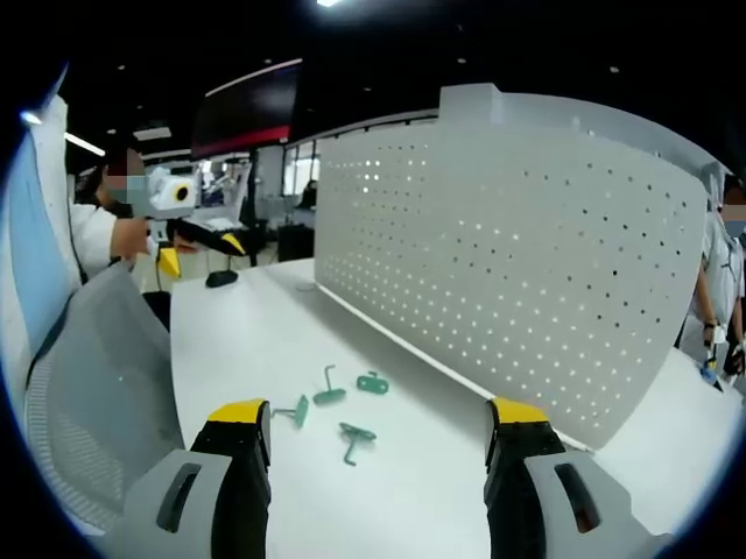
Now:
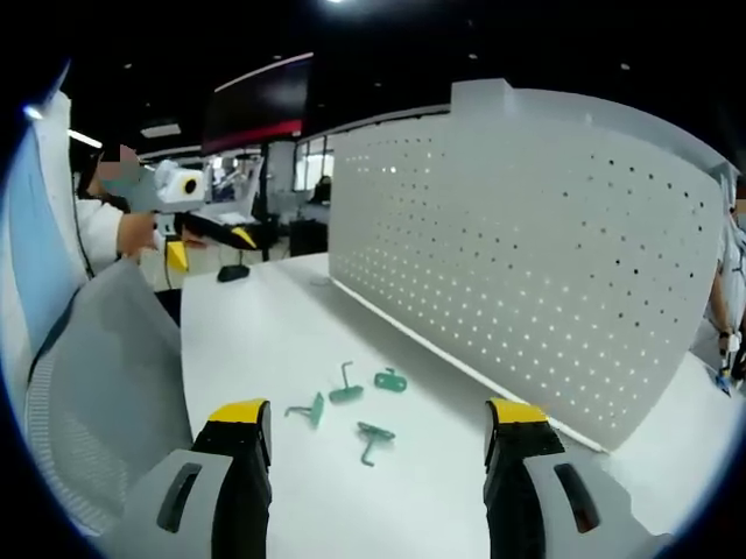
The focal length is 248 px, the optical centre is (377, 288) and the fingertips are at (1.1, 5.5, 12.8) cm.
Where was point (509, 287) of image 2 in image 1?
[488, 290]
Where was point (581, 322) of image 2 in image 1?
[559, 323]
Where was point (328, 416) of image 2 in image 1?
[312, 417]
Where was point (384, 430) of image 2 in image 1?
[365, 431]
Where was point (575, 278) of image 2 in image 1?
[552, 281]
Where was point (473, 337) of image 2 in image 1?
[454, 340]
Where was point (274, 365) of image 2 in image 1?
[261, 369]
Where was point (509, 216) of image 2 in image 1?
[492, 220]
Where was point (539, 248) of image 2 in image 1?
[519, 252]
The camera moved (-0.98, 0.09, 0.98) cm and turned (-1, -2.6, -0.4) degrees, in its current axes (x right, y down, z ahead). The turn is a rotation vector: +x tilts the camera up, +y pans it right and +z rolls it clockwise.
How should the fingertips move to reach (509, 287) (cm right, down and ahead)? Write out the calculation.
Same point in image 1: (488, 290)
Lens distortion: small
Corrected for the turn = (488, 290) rotated by (1, 2.6, 0.4) degrees = (502, 286)
Shift in x = 502 - 509 = -7 px, too small to triangulate
Depth by eye ≈ 27.8 cm
Right of the camera ≈ 16.6 cm
Down from the camera ≈ -0.2 cm
From the fingertips = (right, down, depth) - fingertips = (16.6, -0.2, 27.8) - (1.1, 5.5, 12.8) = (15.5, -5.7, 15.0) cm
Would closing now pinch that exact spot? no
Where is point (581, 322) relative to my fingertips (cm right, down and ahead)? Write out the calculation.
Same point in image 1: (559, 323)
Lens distortion: too large to triangulate
Depth by eye ≈ 20.8 cm
Right of the camera ≈ 23.1 cm
Down from the camera ≈ 3.8 cm
From the fingertips = (right, down, depth) - fingertips = (23.1, 3.8, 20.8) - (1.1, 5.5, 12.8) = (22.0, -1.7, 8.0) cm
Would closing now pinch that exact spot? no
